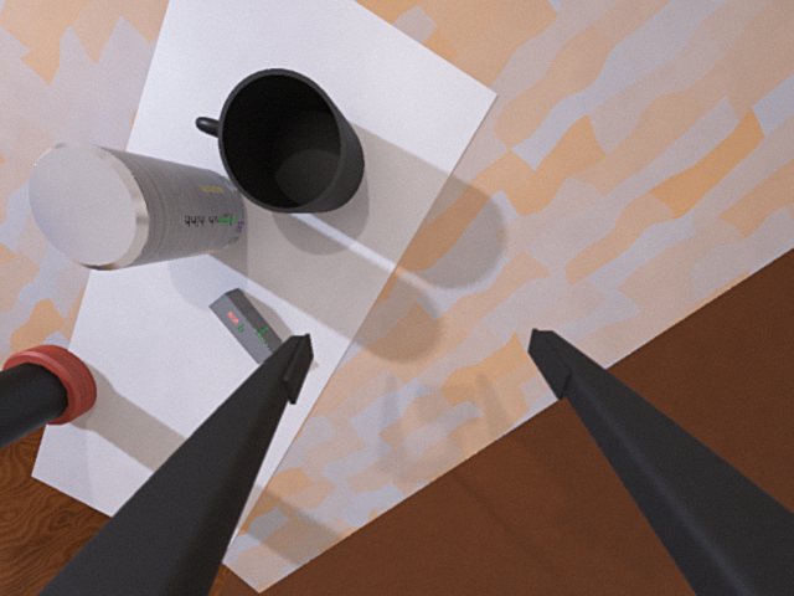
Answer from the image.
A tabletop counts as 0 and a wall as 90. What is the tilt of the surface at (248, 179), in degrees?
90 degrees
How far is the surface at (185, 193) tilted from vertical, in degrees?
0 degrees
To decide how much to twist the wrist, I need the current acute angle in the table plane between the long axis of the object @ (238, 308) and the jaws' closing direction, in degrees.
56 degrees
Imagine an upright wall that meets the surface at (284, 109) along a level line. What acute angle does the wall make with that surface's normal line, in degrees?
89 degrees
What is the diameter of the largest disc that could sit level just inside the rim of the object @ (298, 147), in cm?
7.9 centimetres
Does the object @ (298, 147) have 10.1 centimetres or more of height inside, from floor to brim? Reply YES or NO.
NO
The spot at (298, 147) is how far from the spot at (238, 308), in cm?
15.3 centimetres
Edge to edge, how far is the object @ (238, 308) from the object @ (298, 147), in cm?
9.9 centimetres
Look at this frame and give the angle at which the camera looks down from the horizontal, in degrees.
74 degrees
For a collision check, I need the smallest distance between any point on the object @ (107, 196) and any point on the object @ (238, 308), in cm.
3.7 centimetres
